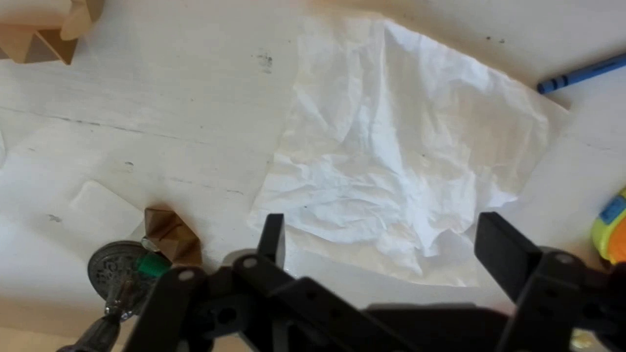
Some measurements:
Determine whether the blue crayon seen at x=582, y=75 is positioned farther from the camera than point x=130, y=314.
No
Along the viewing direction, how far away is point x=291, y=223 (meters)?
That's 0.31 m.
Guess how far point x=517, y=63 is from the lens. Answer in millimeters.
About 233 mm from the camera.
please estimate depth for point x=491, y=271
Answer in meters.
Somewhere near 0.15 m.
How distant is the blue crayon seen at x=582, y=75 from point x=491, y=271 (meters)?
Around 0.16 m, point to point.
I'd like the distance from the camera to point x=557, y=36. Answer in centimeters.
Looks like 22 cm.
